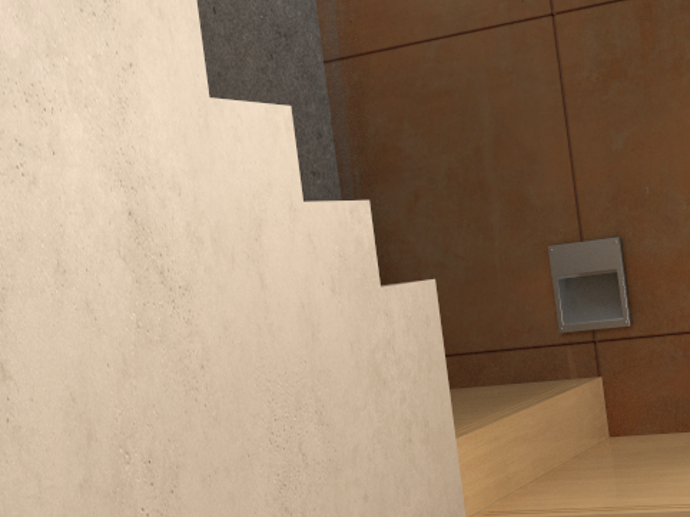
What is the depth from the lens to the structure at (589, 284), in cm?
376.7
